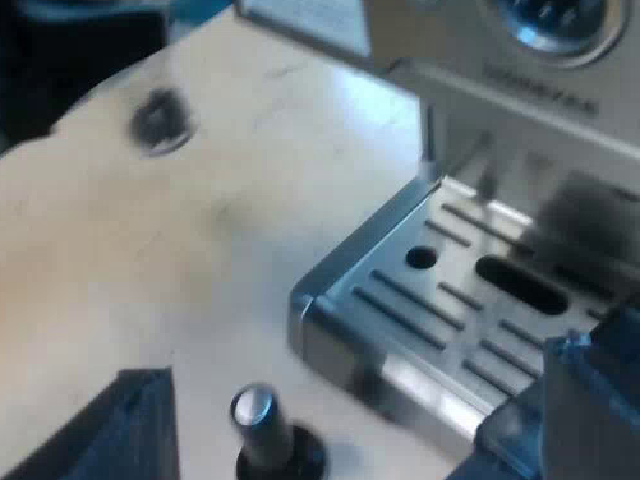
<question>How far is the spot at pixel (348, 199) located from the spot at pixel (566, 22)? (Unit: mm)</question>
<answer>Around 373 millimetres.</answer>
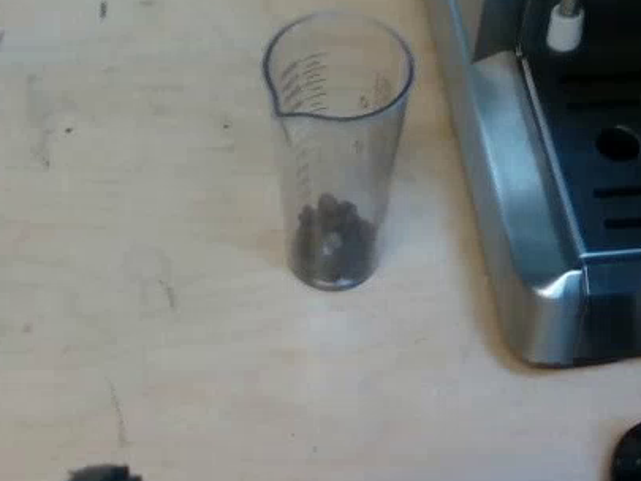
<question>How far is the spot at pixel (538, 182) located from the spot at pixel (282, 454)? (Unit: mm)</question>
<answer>Around 148 millimetres.</answer>
